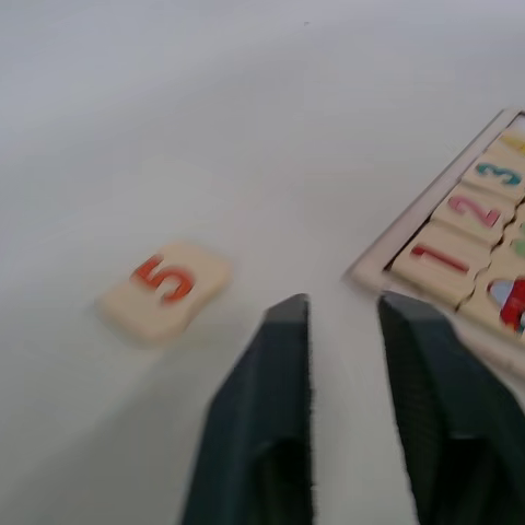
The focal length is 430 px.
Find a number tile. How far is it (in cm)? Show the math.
Pixel: (470, 210)
Opposite edges: (445, 198), (502, 226)
Size in pixels = √((502 - 445)² + (226 - 198)²) = 64 px
Actual size ≈ 2.6 cm
Distance from the camera = focal length × actual size / size in pixels = 430 × 2.6 / 64 = 17.5 cm
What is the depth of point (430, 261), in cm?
15.7
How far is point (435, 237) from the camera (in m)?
0.17
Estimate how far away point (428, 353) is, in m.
0.07
